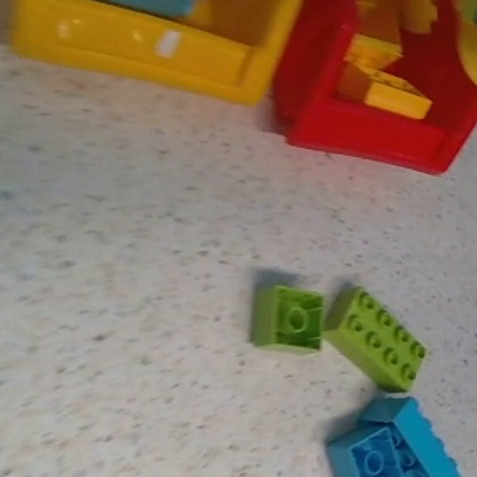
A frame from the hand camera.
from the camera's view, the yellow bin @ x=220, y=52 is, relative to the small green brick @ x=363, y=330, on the left.
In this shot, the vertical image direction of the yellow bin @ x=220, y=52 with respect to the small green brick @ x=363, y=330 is up.
